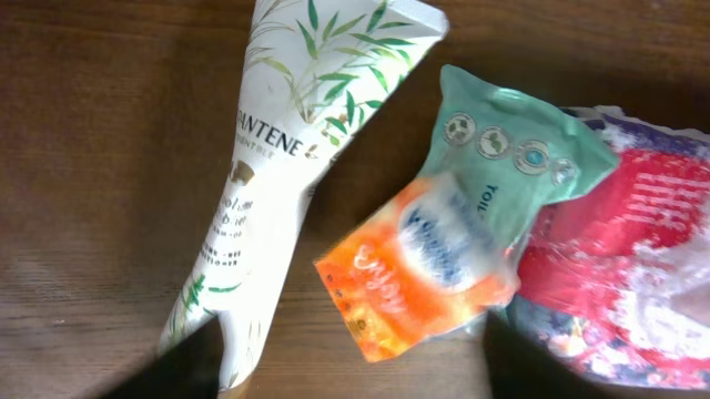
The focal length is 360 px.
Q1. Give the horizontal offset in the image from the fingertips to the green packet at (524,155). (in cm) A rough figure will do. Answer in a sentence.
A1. To be in line with the green packet at (524,155), the fingertips should slide 7 cm right.

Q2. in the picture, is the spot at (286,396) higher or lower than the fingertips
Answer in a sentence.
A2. The spot at (286,396) is lower in the picture.

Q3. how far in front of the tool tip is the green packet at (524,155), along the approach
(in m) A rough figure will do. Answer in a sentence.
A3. The approach depth from the fingertips to the green packet at (524,155) is about 0.06 m.

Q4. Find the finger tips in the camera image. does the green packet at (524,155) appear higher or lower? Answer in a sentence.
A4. In the camera image, the green packet at (524,155) appears higher than the finger tips.

